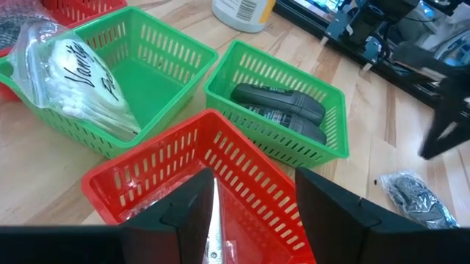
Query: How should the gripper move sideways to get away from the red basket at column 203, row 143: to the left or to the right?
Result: right
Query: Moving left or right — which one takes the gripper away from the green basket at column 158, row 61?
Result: right
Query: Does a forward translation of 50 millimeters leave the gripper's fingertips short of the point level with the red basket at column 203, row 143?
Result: yes
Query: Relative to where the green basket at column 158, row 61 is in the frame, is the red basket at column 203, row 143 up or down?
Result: down
